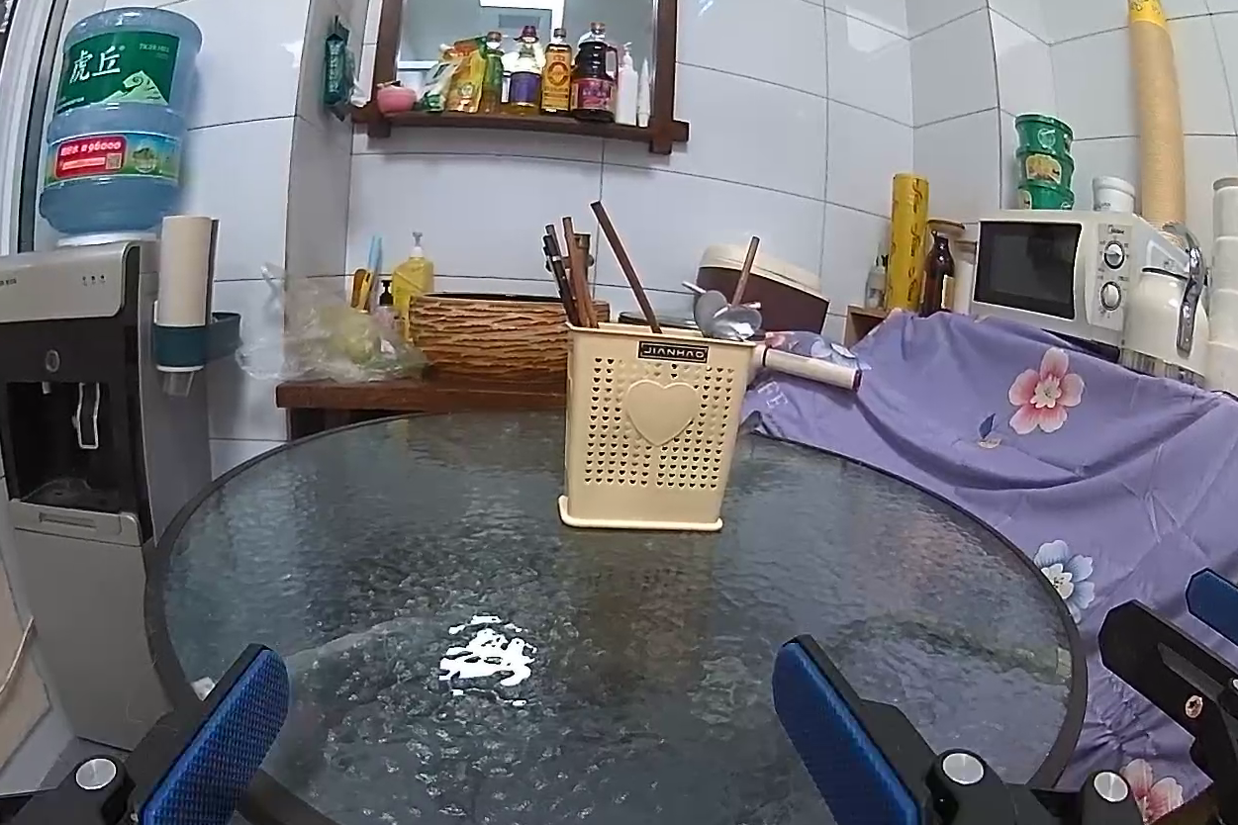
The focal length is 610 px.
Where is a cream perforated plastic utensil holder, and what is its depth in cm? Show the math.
Pixel: (651, 405)
Endpoints: (566, 423), (735, 432)
Size in pixels = √((735 - 566)² + (432 - 423)²) = 169 px
Real size ≈ 13.3 cm
Depth = focal length × real size / size in pixels = 610 × 13.3 / 169 = 48.0 cm
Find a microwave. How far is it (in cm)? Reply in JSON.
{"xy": [1025, 279], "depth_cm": 87.1}
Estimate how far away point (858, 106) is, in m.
1.250
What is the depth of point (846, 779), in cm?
7.8
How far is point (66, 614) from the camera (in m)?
0.828
